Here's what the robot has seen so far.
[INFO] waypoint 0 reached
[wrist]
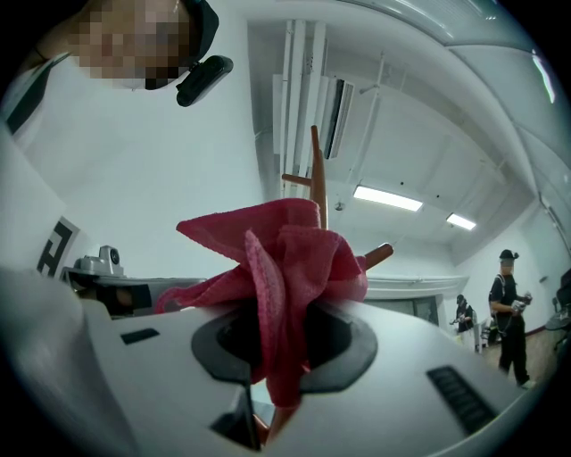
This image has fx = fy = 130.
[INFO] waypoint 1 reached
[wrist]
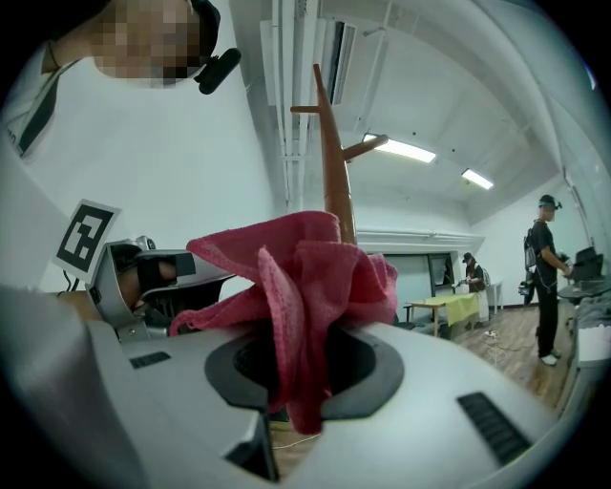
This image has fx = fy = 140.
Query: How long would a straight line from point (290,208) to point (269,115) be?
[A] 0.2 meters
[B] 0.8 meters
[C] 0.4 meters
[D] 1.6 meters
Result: D
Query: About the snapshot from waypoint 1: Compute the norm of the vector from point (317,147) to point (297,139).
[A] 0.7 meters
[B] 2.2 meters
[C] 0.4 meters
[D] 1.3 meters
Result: A
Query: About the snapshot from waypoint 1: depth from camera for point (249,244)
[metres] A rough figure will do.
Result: 0.1 meters.
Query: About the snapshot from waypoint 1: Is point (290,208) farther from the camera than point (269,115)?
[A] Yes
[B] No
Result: A
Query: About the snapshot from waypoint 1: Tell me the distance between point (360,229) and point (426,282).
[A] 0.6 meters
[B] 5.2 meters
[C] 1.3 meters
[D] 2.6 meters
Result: D
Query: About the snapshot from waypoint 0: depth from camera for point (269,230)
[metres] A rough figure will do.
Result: 0.1 meters.
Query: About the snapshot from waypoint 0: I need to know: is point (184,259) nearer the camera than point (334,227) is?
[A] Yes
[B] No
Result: A
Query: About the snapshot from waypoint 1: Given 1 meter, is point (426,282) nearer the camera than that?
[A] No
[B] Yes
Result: A
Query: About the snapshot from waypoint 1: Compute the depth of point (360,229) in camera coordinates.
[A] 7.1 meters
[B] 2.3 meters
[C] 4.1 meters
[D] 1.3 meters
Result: B
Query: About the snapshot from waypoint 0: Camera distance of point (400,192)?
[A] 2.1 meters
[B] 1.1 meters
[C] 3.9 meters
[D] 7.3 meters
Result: A
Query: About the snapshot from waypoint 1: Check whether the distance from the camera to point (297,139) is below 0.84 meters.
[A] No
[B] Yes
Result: A
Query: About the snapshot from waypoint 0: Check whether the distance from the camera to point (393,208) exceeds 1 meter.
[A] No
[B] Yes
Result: B
